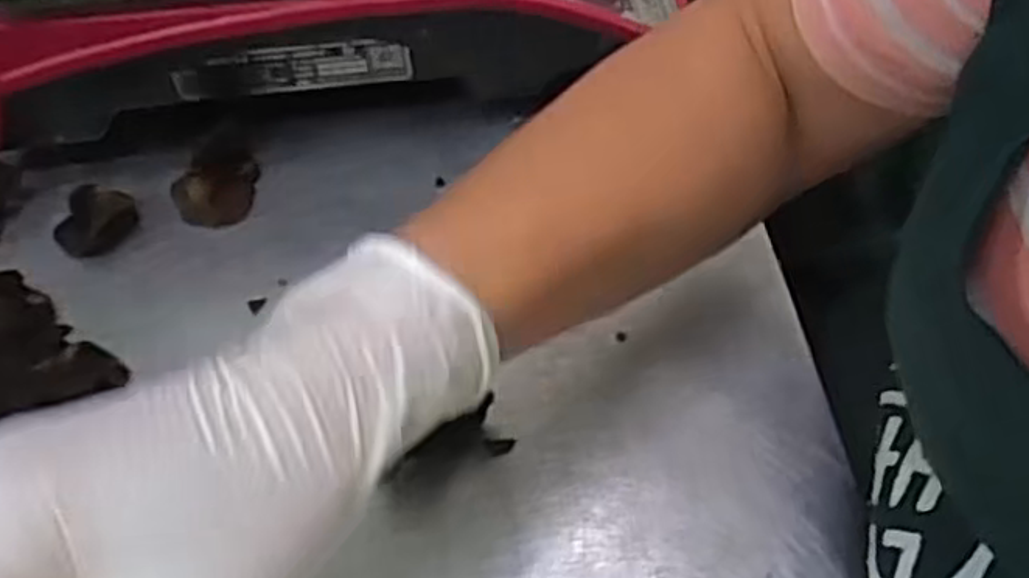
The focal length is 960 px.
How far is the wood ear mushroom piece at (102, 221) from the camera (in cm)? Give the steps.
Edges: (56, 225), (139, 225)
Physical size ~ 3.6 cm
Apparent size = 139 - 56 = 83 px
Distance = focal length * physical size / apparent size = 960 * 3.6 / 83 = 41.6 cm
